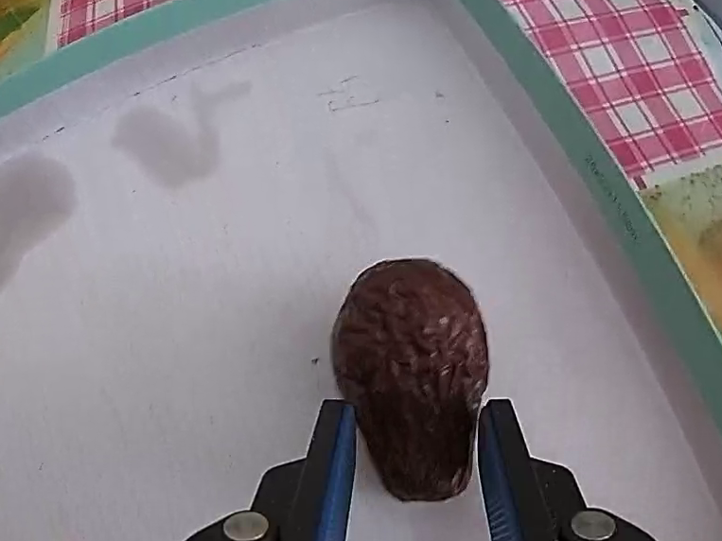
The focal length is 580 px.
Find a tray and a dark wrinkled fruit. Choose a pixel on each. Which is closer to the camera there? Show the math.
Tray: pixel (62, 334), depth ≈ 15.2 cm
Dark wrinkled fruit: pixel (410, 334), depth ≈ 12.3 cm
Comparison: 12.3 < 15.2
Answer: dark wrinkled fruit
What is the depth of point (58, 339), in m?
0.151
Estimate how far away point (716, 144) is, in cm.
18.8
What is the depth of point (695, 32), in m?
0.203
